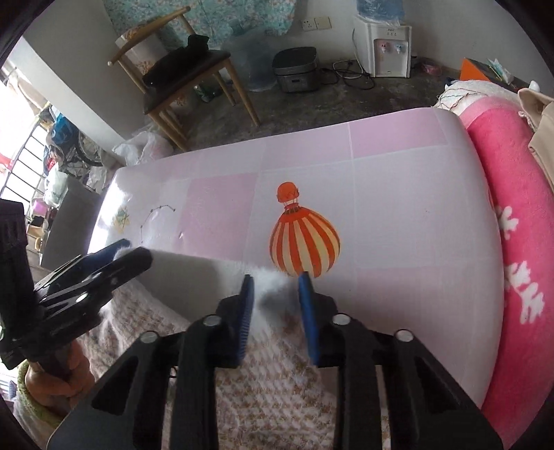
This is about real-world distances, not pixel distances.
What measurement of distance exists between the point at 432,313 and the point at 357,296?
0.05 metres

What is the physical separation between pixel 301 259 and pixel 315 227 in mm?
27

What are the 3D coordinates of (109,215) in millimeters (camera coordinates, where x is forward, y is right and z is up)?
(269, -268, 22)

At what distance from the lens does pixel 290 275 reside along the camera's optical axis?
155 millimetres

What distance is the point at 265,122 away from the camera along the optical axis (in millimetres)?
916

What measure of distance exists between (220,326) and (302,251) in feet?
0.31

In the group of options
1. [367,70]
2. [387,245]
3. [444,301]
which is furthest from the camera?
[367,70]

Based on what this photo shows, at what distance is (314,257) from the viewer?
152 mm

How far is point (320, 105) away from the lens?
0.86 metres

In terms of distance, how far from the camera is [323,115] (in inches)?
32.53

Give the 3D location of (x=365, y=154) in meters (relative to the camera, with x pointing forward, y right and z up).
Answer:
(0.157, 0.075, 0.061)

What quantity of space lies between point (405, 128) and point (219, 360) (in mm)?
202

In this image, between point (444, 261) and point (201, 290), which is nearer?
point (444, 261)

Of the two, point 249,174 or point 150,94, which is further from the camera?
point 150,94

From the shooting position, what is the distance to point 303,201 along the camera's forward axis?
0.17 m

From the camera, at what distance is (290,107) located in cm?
90.6

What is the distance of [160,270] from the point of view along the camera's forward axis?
196 millimetres

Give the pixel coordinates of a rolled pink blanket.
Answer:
(513, 207)
